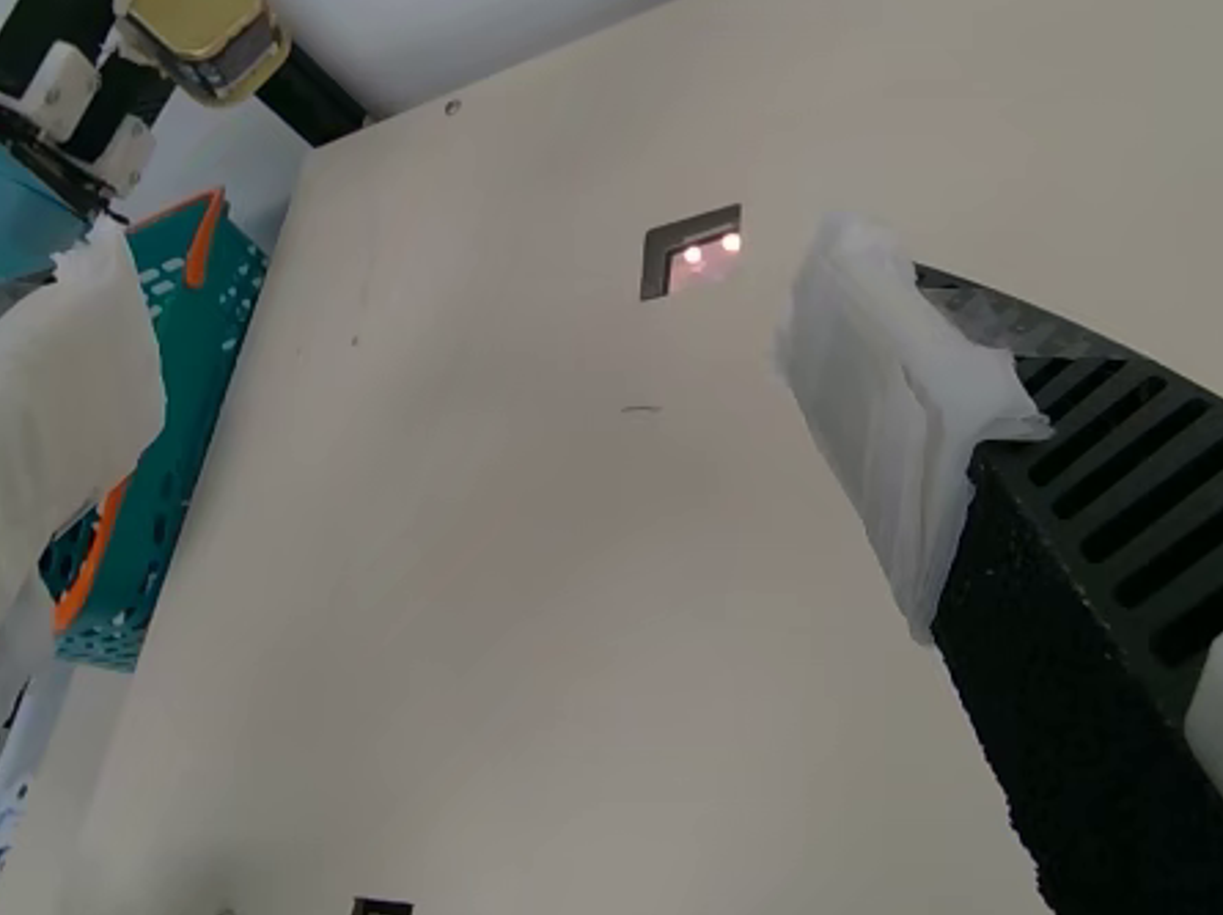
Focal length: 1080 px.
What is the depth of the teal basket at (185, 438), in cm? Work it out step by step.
True size ≈ 36.9 cm
Opposite edges: (89, 663), (212, 195)
Size in pixels = √((212 - 89)² + (663 - 195)²) = 484 px
Distance = focal length · true size / size in pixels = 1080 · 36.9 / 484 = 82.3 cm
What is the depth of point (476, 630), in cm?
55.8
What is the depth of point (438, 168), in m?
0.796
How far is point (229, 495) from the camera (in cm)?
74.4
